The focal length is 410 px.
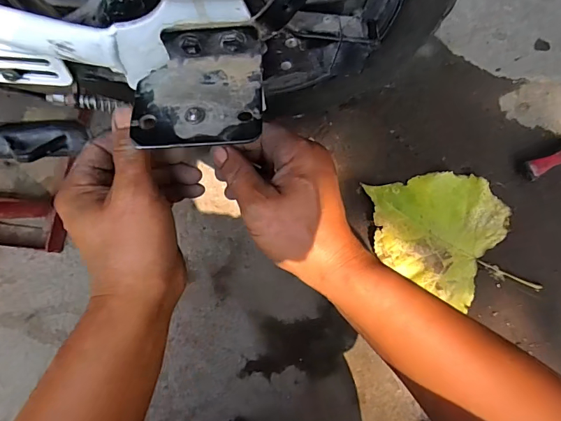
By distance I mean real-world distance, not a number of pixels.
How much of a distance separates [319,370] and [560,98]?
505 mm

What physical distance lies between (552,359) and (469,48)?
1.441 feet

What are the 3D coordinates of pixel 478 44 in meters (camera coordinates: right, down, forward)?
(0.294, -0.248, 0.580)

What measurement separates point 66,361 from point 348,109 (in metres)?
0.458

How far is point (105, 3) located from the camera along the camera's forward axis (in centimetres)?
22.4

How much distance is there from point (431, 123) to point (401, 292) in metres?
0.374

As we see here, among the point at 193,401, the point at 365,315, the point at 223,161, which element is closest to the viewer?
the point at 365,315

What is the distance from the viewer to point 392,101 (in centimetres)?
58.0

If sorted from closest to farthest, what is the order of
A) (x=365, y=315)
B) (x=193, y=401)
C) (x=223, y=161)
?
(x=365, y=315), (x=223, y=161), (x=193, y=401)

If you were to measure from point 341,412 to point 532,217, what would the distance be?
1.162ft

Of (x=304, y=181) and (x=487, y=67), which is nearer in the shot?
(x=304, y=181)

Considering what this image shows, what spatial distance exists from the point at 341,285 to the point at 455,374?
9.0 centimetres

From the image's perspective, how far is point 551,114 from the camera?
1.818ft

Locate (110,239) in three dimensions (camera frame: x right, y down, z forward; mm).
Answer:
(-104, 17, 262)

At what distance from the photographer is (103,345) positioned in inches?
9.88

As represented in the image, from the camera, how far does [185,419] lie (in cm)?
52.8

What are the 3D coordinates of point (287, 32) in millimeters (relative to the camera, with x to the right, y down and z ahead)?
(5, -108, 245)

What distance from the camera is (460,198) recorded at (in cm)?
54.0

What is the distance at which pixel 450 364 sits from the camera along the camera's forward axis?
0.261 metres

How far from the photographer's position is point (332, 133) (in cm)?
57.3

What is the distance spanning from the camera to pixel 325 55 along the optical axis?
263 mm

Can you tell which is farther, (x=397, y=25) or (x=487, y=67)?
(x=487, y=67)

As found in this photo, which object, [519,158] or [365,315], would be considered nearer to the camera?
[365,315]
